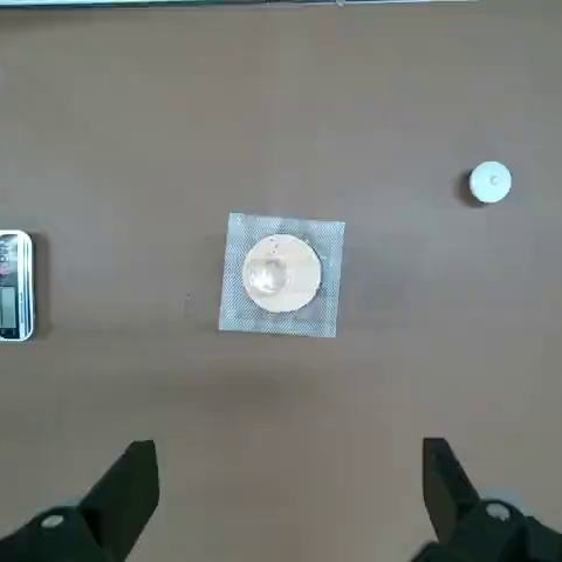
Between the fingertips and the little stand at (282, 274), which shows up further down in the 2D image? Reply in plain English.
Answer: In the 2D image, the fingertips appear further down.
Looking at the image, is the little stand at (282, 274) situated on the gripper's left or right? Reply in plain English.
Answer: left
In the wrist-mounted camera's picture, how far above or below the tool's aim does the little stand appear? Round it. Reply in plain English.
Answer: You need 1 inch up.
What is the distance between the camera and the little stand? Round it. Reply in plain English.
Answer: Roughly 19 inches from the viewpoint.
